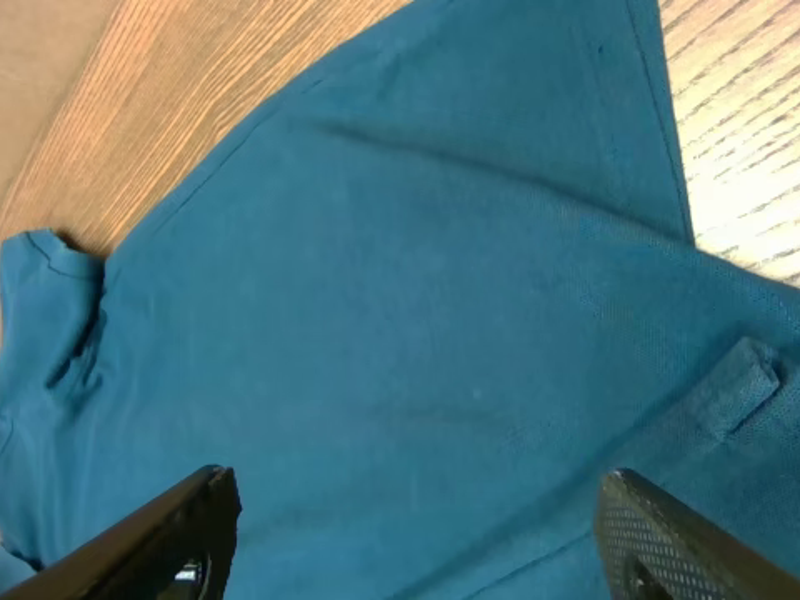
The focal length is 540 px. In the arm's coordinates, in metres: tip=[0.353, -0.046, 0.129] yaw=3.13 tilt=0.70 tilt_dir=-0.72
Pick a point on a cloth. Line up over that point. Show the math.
Cloth: at (404, 322)
Spot straight below the gripper: (606, 388)
Gap right in the image ≈ -0.096 m
Gap up in the image ≈ 0.023 m
Image right, in the arm's axes = (cos(yaw), sin(yaw)) = (cos(3.13), sin(3.13)) = (-1.000, 0.012)
Image up, in the arm's axes = (-sin(yaw), cos(yaw)) = (-0.012, -1.000)
Move = gap right · image right + gap up · image up = -0.096 · (-1.000, 0.012) + 0.023 · (-0.012, -1.000) = (0.096, -0.024) m
Goal = tip + move = (0.353, -0.046) + (0.096, -0.024) = (0.449, -0.070) m
Distance to move = √(0.096² + (-0.024)²) = 0.099 m
Already lined up (within 0.02 m)? 0.099 ≥ 0.02, so no
